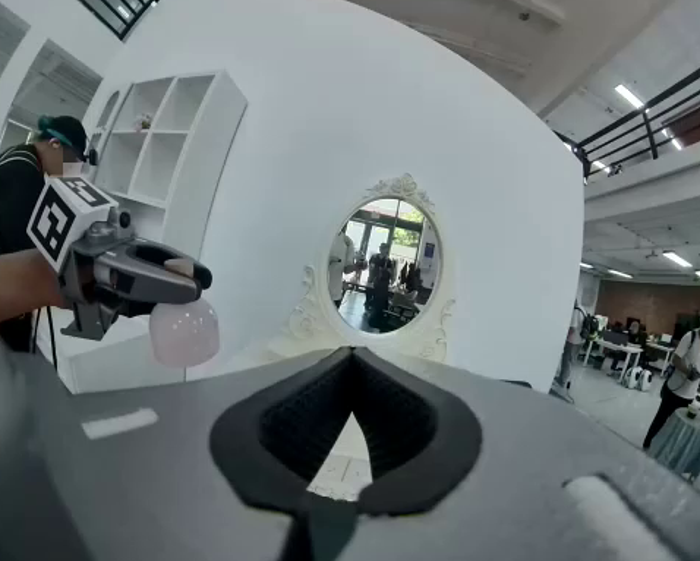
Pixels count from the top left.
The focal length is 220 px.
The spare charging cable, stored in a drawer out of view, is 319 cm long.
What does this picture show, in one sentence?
A wide-angle view from a gripper shows an ornate oval mirror by a white wall, another gripper holding a pale pink rounded object on the left, and an open workspace with people on the right.
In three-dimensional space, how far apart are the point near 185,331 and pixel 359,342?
Close to 77.3 centimetres.
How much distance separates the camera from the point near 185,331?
The depth is 18.4 centimetres.
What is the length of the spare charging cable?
319 cm
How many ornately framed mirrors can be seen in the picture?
One
